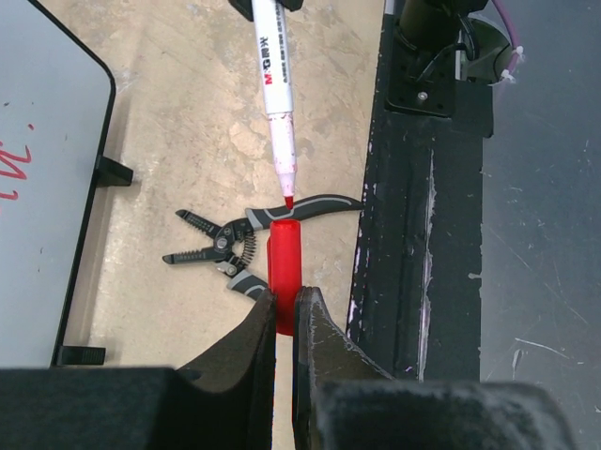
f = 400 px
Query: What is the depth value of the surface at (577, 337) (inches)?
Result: About 13 inches from the camera.
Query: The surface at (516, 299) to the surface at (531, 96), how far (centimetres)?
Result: Around 22 centimetres, point to point.
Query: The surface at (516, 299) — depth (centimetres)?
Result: About 34 centimetres from the camera.
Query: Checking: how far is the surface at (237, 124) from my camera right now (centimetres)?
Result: Around 39 centimetres.
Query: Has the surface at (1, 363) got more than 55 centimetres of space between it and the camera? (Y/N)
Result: N.
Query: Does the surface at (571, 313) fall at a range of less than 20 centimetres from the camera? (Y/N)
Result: N.
